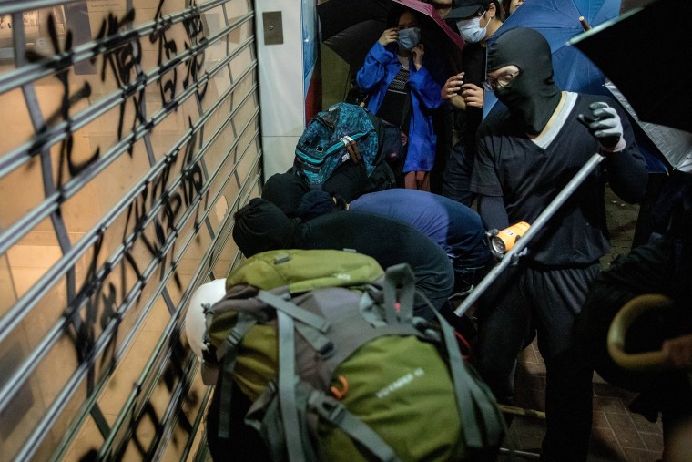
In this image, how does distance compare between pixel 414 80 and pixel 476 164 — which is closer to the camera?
pixel 476 164

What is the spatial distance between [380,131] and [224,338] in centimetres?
265

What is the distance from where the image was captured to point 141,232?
2.45 meters

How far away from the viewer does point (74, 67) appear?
1.98 metres

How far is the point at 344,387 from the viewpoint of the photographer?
148 cm

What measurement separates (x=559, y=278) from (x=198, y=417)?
2189 millimetres

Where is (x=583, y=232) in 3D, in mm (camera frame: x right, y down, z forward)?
(1254, 10, 2812)

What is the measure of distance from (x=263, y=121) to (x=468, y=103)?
186 centimetres

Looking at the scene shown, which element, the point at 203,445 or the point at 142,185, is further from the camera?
the point at 203,445

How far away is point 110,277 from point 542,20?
2.82m

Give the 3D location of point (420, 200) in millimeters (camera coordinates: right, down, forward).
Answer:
(444, -185, 3184)

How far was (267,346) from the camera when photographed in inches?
66.6

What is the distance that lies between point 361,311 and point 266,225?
1054 mm

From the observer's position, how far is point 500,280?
299 centimetres

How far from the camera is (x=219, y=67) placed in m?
3.61

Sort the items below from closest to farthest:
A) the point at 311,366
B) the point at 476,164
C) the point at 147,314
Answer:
1. the point at 311,366
2. the point at 147,314
3. the point at 476,164

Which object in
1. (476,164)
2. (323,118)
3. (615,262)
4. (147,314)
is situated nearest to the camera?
(615,262)

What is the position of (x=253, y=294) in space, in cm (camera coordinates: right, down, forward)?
(-32, 22, 186)

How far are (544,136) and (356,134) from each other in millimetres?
1534

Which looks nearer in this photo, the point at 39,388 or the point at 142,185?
the point at 39,388

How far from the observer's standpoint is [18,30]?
63.8 inches

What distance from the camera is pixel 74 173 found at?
6.24ft

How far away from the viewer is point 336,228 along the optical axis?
2678 mm
